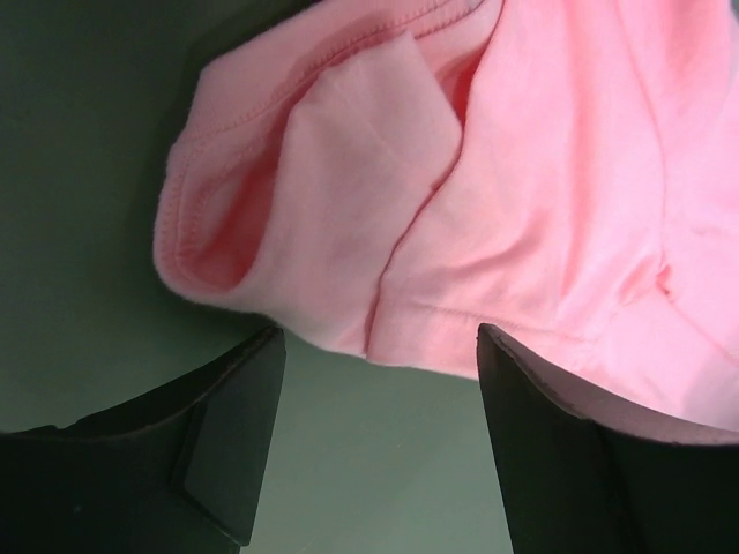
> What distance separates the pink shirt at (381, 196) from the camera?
The pink shirt at (381, 196) appears at a camera distance of 13.7 cm.
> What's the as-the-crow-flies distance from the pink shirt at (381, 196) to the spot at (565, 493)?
The straight-line distance between the pink shirt at (381, 196) and the spot at (565, 493) is 9.1 cm.
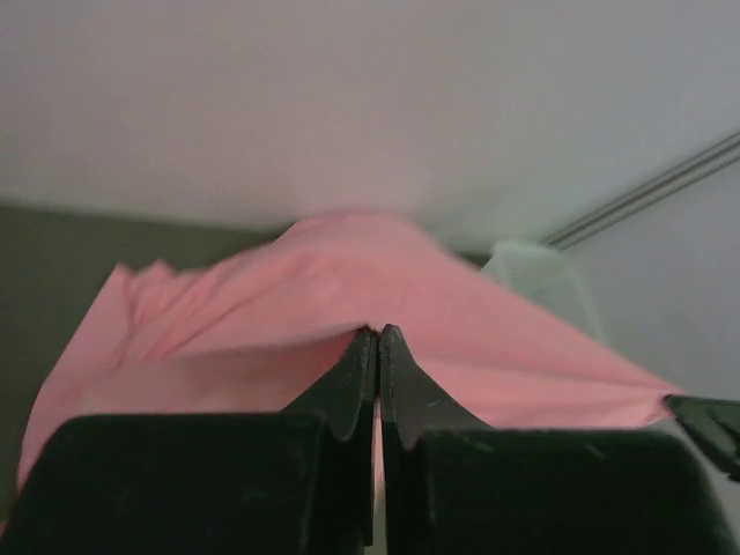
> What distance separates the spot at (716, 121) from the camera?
The spot at (716, 121) appears at a camera distance of 60.9 cm.
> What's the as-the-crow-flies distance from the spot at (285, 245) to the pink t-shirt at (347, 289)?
The straight-line distance between the spot at (285, 245) and the pink t-shirt at (347, 289) is 9.2 cm.
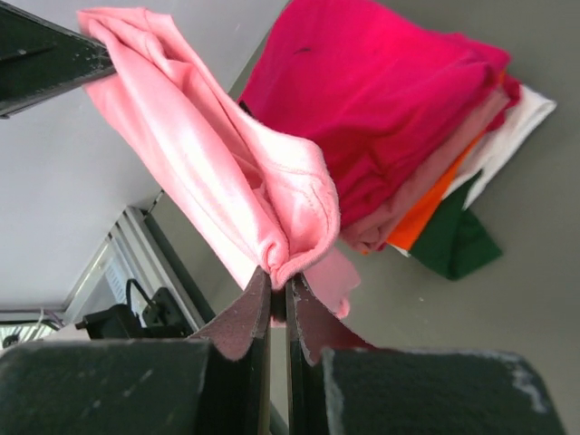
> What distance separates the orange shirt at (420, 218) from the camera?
The orange shirt at (420, 218) appears at a camera distance of 34.7 cm.
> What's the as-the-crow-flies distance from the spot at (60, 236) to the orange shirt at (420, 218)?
The straight-line distance between the spot at (60, 236) and the orange shirt at (420, 218) is 65.0 cm.
